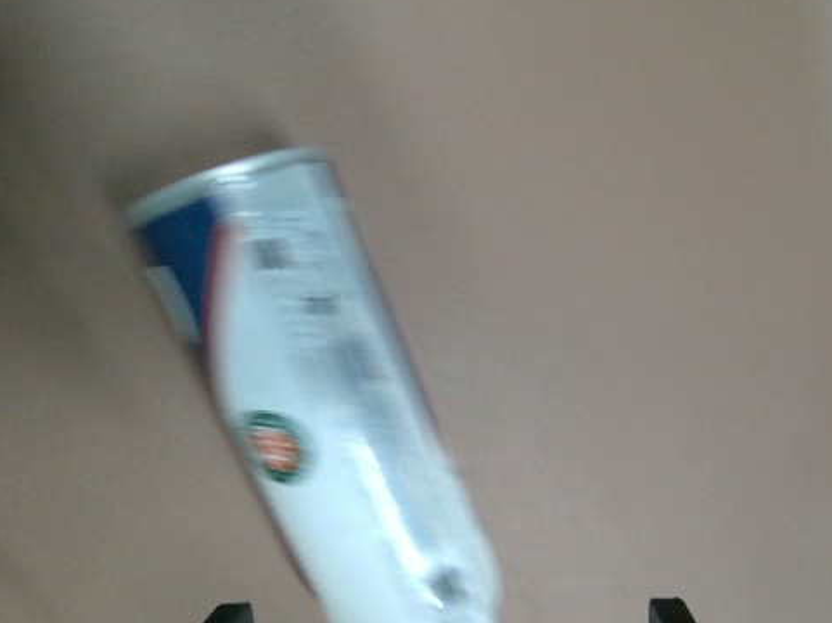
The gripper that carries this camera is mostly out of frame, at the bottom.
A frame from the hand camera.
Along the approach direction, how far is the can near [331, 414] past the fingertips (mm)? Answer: 88mm.
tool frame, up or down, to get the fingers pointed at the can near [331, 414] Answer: Up.
